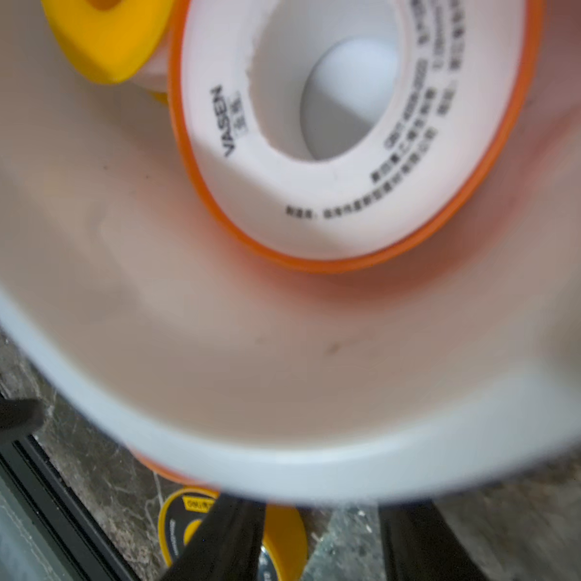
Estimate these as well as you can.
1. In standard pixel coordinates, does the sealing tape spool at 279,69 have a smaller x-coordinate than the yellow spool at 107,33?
no
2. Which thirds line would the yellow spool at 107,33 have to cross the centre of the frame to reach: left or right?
right
